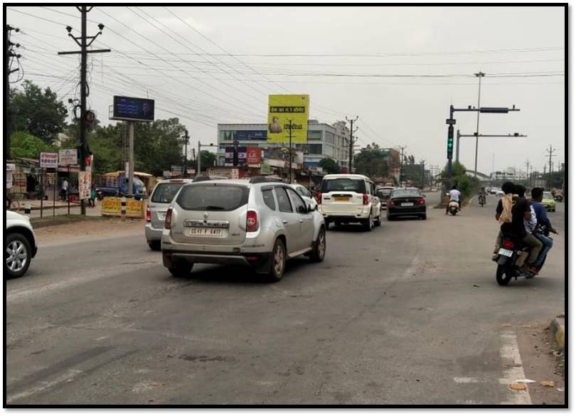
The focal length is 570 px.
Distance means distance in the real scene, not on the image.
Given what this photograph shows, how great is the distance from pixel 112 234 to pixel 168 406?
50.4 ft

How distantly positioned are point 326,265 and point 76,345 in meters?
6.39

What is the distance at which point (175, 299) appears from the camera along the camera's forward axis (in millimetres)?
7859

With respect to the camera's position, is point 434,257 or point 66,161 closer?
point 434,257

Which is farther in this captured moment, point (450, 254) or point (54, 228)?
point (54, 228)

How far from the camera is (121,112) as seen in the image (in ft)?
106

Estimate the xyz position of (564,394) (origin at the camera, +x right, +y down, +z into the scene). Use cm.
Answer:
(212, 143, 438)

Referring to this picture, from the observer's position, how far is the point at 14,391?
4.38 meters

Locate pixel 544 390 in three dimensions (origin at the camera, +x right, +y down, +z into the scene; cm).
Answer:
(201, 143, 449)

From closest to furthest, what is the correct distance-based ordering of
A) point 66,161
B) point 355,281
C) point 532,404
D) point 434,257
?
point 532,404 → point 355,281 → point 434,257 → point 66,161

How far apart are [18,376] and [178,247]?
4.40 m

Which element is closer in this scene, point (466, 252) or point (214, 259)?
point (214, 259)

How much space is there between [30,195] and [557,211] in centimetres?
3979

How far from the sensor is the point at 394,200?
2595 centimetres

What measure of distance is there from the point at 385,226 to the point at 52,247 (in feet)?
41.5

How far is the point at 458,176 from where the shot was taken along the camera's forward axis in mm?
49281

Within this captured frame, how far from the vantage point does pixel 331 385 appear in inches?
179

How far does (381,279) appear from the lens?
31.6 feet

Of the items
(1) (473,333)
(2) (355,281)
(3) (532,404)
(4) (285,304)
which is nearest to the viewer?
(3) (532,404)

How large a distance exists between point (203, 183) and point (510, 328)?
511 cm

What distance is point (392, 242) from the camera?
15977 millimetres

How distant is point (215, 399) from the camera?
13.9ft

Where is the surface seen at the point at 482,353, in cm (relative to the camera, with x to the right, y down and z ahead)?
(186, 139, 548)
